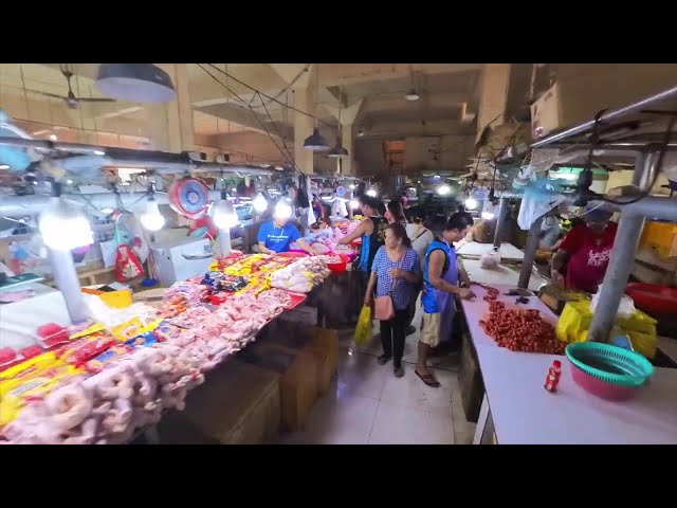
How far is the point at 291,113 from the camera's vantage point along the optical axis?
1190 centimetres

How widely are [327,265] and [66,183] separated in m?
3.42

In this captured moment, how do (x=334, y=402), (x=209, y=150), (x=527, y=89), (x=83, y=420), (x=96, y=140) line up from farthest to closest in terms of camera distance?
(x=209, y=150) > (x=96, y=140) > (x=527, y=89) > (x=334, y=402) > (x=83, y=420)

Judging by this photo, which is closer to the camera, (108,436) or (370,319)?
(108,436)

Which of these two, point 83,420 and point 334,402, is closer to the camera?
point 83,420

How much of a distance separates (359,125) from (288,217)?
444 inches

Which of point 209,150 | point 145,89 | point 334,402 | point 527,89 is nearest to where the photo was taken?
point 145,89

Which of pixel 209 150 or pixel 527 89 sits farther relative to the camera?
pixel 209 150

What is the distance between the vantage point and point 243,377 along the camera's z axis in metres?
2.97

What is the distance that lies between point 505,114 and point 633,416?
19.0ft

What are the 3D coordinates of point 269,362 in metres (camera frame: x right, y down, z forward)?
(-0.80, 1.26, 3.37)

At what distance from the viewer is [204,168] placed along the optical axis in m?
3.49

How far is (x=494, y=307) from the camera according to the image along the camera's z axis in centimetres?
344

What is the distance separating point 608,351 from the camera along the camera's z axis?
212cm

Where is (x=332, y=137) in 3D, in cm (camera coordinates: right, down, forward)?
(-32, -633, 1572)

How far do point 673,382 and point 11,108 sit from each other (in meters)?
16.8

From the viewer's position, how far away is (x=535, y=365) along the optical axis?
7.72 feet

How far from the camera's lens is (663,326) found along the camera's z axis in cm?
324

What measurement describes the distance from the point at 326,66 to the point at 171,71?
12.5 ft

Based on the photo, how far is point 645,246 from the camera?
20.6 ft

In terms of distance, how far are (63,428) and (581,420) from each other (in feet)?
9.97

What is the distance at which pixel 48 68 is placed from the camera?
25.8 feet

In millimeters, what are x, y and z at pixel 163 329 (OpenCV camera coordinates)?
(-1757, 759, 2912)
